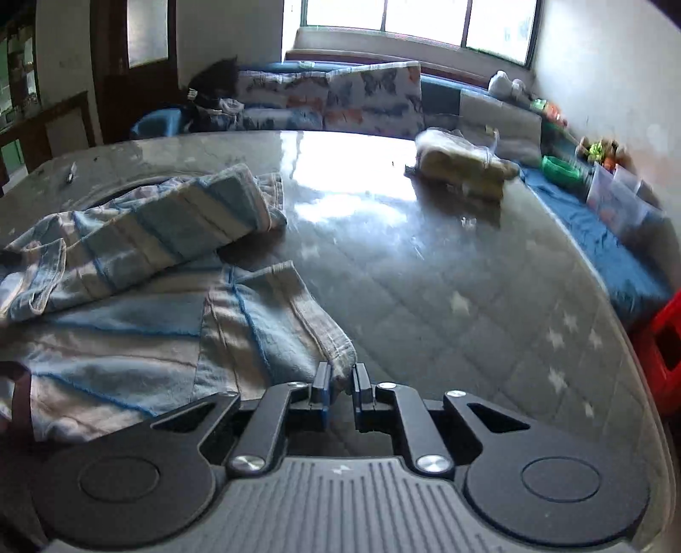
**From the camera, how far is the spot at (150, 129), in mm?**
1215 mm

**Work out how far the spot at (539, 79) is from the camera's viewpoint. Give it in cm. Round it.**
184 cm

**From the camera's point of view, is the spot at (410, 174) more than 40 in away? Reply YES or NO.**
NO

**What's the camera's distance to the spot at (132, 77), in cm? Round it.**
174 cm

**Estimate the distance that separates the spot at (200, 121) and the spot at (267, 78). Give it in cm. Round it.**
53 cm

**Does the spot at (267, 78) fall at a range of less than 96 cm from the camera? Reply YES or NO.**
NO

